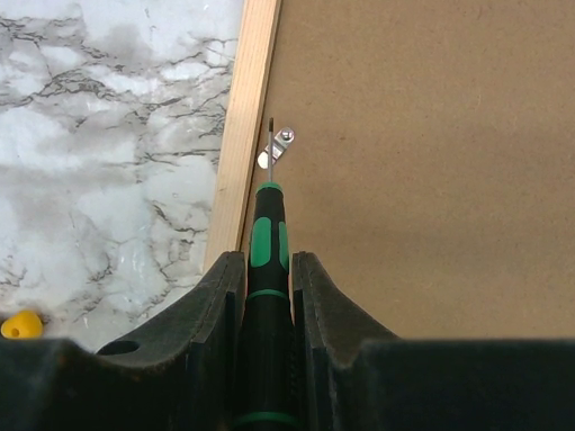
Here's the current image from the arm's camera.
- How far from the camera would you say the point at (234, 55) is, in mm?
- 219 mm
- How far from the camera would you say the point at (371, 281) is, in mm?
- 220 mm
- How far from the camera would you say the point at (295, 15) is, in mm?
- 201 mm
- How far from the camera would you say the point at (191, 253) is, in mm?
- 240 mm
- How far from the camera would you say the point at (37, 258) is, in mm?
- 251 mm
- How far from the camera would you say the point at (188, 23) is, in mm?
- 218 mm
